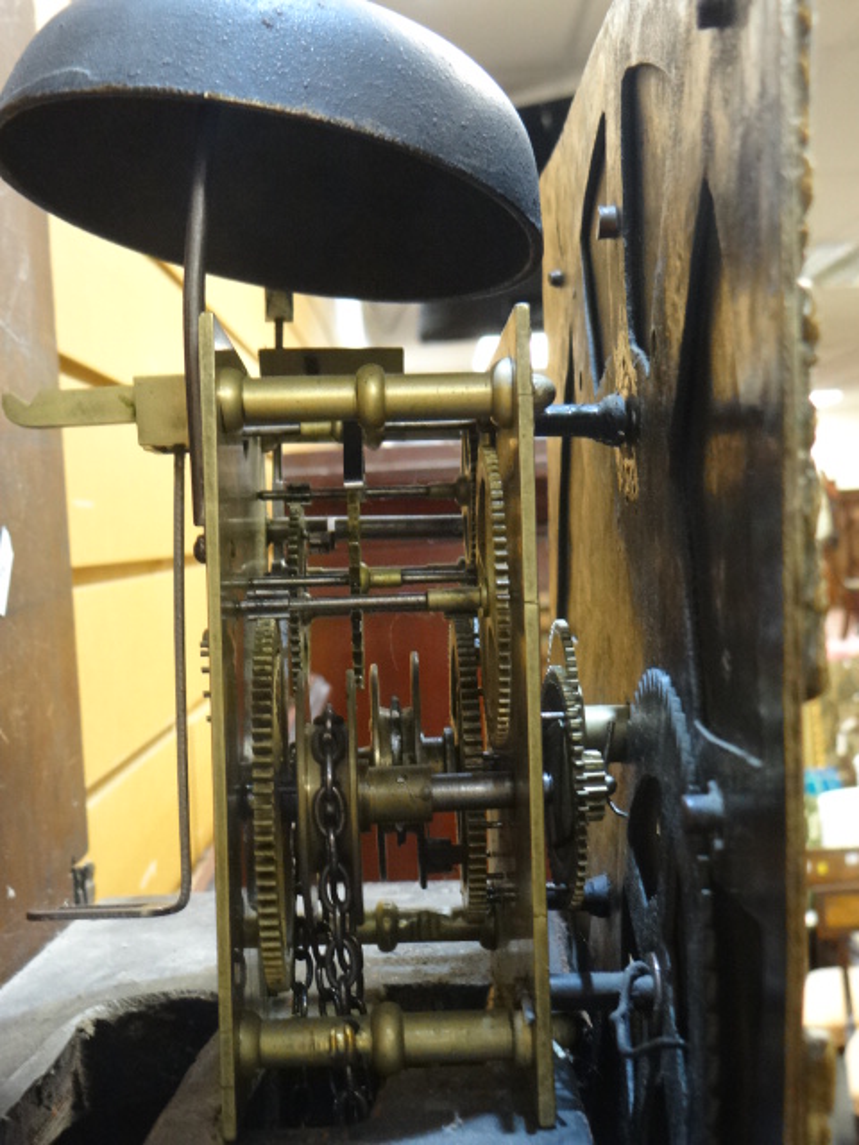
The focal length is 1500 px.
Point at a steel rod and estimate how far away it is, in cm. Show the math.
Position in the image: (197, 303)
Edge pixels: (194, 521), (201, 110)
Apparent span = √((201 − 194)² + (521 − 110)²) = 411 px
Physical span ≈ 7.9 cm
Depth = focal length × physical span / apparent span = 1500 × 7.9 / 411 = 28.8 cm
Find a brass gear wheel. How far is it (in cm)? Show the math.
Position in the image: (269, 813)
Edge pixels: (262, 619), (276, 992)
Apparent span = √((276 − 262)² + (992 − 619)²) = 373 px
Physical span ≈ 6.9 cm
Depth = focal length × physical span / apparent span = 1500 × 6.9 / 373 = 27.7 cm
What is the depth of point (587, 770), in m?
0.283
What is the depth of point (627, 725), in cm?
30.8
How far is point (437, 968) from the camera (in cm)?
36.3
